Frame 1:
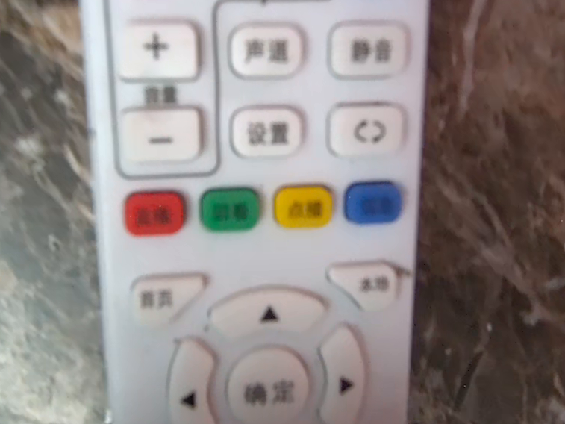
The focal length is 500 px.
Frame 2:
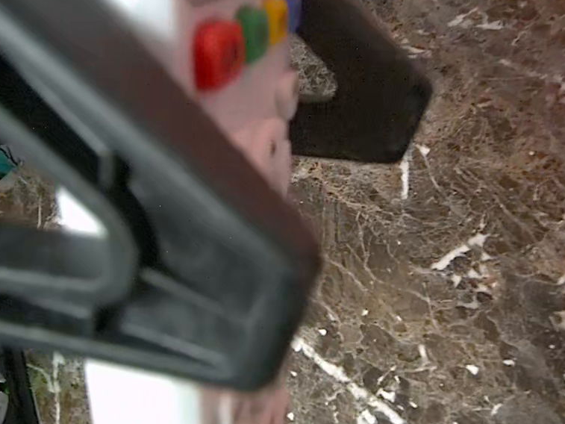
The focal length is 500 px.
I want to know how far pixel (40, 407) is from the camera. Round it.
Roughly 0.41m.
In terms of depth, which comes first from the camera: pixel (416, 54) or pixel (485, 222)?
Pixel (485, 222), by the look of it.
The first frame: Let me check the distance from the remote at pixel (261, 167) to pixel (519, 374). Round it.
It's about 0.11m.
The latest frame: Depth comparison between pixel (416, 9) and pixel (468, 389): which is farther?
Pixel (416, 9) is further.
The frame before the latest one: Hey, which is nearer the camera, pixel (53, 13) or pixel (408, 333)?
Pixel (408, 333).
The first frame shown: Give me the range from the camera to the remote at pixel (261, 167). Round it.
0.07m from the camera.
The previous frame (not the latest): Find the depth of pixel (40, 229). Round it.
It's roughly 0.12m from the lens.
